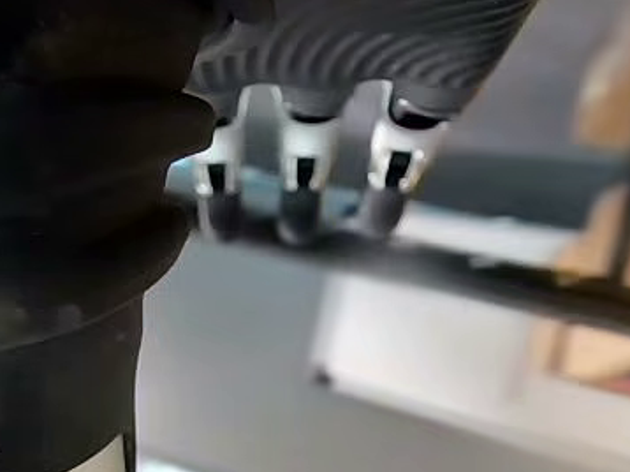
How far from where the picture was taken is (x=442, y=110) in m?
0.133

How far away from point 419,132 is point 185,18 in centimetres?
10.5

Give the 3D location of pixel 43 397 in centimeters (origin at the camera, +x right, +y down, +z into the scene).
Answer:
(-3.6, 2.1, 6.5)

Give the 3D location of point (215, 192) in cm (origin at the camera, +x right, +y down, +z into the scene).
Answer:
(-3.4, -1.5, 18.1)

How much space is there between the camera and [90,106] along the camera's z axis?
0.054m

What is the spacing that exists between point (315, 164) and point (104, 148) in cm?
12.2

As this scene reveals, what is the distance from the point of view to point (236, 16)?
0.239 ft

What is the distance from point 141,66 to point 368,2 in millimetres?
37

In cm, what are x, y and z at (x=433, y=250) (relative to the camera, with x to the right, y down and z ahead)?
(9.4, 1.4, 45.3)

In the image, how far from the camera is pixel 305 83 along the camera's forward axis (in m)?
0.103

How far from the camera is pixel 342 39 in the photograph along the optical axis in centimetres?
9.2

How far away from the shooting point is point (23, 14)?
0.158 feet

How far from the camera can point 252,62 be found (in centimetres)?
9.6

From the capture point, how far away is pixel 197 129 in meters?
0.069

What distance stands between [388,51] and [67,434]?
8.0 centimetres

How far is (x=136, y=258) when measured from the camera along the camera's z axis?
65 mm
